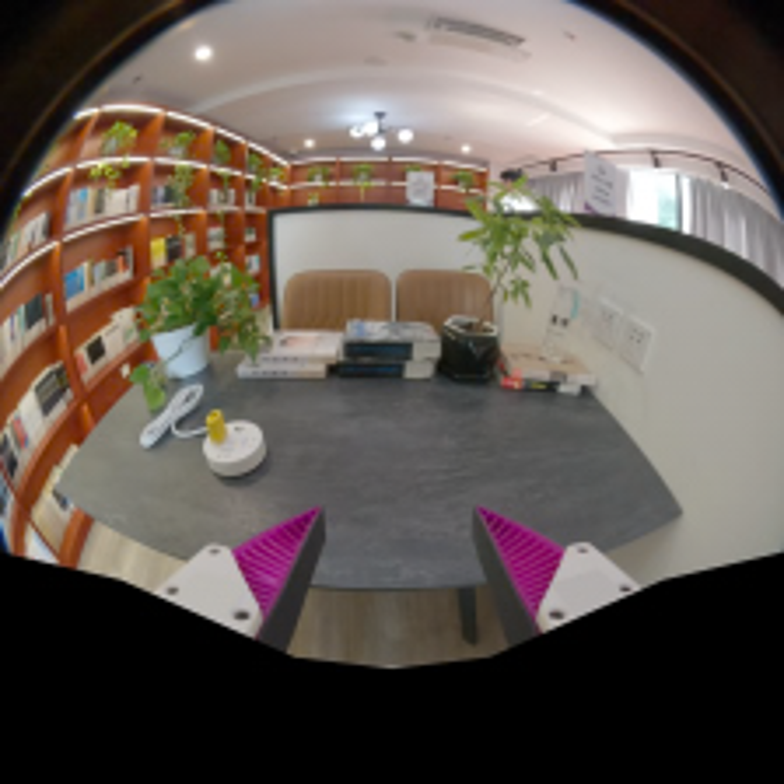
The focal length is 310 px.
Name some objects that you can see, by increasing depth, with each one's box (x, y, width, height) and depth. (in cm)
- white round device: [203, 420, 63, 56], 40.8 cm
- white wall socket: [616, 315, 38, 56], 47.4 cm
- white power strip: [140, 385, 66, 63], 52.3 cm
- green potted plant: [136, 252, 134, 126], 53.4 cm
- white wall socket: [592, 298, 31, 52], 56.5 cm
- green potted plant: [438, 175, 140, 207], 57.4 cm
- white plant pot: [150, 326, 60, 52], 59.2 cm
- black plant pot: [438, 315, 62, 67], 63.4 cm
- book: [343, 318, 98, 42], 63.5 cm
- book: [238, 357, 91, 21], 63.7 cm
- book: [336, 357, 98, 21], 64.9 cm
- book: [259, 329, 84, 35], 68.6 cm
- brown wooden chair: [280, 270, 112, 59], 109.1 cm
- brown wooden chair: [396, 270, 98, 62], 118.7 cm
- book: [150, 238, 18, 32], 158.4 cm
- green potted plant: [354, 164, 20, 36], 391.6 cm

